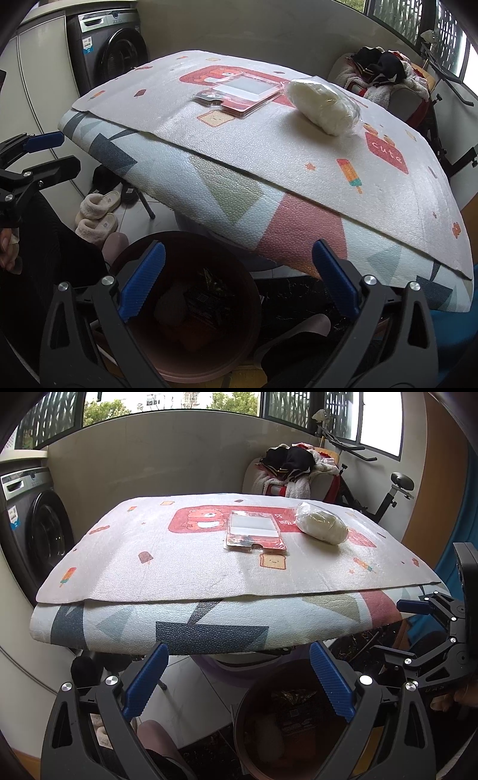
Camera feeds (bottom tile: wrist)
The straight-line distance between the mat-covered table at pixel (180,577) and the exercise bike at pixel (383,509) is 151 cm.
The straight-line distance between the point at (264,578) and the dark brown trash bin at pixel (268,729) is 35 cm.
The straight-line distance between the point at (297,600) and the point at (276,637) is 6 cm.
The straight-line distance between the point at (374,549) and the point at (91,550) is 63 cm.
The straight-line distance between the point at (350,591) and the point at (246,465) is 134 cm.
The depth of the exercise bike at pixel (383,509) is 96 cm.
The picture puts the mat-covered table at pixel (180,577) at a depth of 23 cm.
